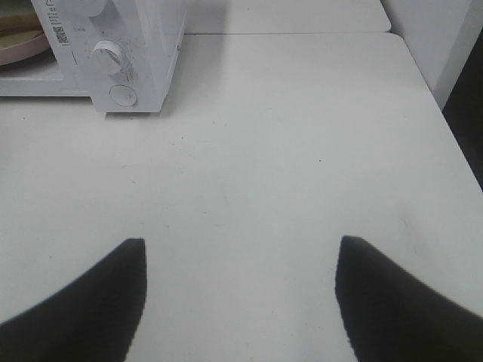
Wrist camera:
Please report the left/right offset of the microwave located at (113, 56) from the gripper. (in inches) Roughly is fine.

6 inches to the left

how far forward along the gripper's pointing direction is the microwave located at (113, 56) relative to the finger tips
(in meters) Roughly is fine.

0.37 meters

